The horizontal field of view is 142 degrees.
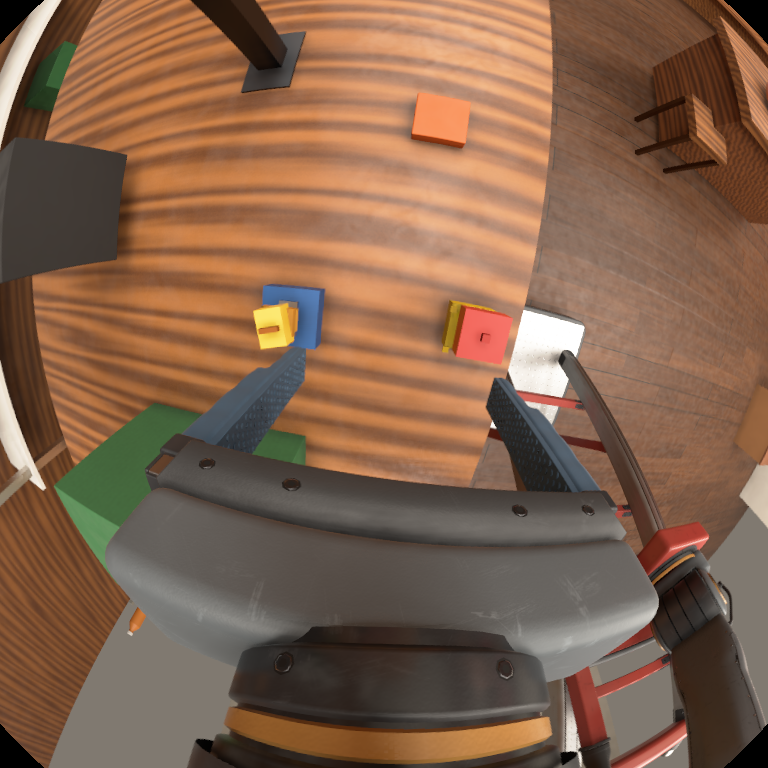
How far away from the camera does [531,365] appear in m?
1.203

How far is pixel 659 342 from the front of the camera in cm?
128.7

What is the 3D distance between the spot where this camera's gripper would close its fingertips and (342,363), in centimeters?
25.0

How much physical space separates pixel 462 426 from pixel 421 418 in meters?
0.068

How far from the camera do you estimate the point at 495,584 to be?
0.049 meters

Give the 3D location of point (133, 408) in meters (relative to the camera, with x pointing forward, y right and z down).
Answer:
(0.507, -0.535, 0.052)

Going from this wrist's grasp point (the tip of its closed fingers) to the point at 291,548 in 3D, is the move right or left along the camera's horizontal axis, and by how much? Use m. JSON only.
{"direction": "left", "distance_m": 0.028}

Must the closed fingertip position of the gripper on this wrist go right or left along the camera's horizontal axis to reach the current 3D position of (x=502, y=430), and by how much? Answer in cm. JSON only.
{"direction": "right", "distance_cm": 6.1}

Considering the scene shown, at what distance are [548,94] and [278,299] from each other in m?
0.509

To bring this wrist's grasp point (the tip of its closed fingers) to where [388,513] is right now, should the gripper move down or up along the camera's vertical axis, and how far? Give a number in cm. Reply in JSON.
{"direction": "down", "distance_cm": 3.3}

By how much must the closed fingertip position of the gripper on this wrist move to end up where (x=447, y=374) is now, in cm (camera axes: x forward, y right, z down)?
(23.7, 8.3, -1.0)

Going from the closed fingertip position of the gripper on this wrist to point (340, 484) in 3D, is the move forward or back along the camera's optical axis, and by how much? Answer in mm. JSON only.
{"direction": "back", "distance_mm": 135}

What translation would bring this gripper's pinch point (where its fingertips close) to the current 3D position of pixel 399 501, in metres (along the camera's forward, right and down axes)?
(-0.137, -0.006, 0.032)

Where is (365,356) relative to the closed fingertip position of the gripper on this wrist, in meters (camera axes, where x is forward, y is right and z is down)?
(0.233, -0.037, -0.036)

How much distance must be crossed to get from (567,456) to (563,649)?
3.73 inches

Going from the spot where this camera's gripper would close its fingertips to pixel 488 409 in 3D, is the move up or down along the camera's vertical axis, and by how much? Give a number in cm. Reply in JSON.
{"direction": "down", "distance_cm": 2.1}

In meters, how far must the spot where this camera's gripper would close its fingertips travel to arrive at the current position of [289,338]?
0.193

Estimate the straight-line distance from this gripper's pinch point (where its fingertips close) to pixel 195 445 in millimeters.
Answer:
149

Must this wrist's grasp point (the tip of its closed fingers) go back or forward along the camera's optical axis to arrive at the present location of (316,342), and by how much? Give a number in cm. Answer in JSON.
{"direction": "forward", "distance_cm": 20.3}

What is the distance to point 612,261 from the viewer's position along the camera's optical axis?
45.63 inches
